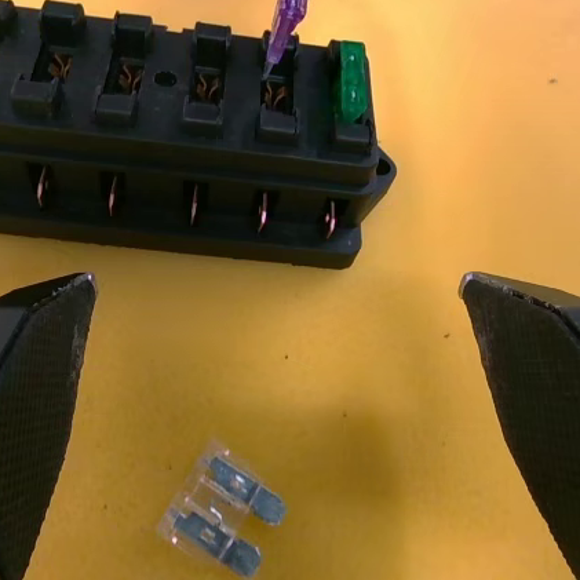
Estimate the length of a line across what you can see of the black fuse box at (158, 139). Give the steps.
True size ≈ 5.1 cm
Edge pixels: (147, 247), (170, 31)
Size in the image = √((170 − 147)² + (247 − 31)²) = 217 px
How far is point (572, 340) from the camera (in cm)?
7.1
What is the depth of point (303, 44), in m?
0.130
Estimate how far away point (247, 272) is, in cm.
13.3
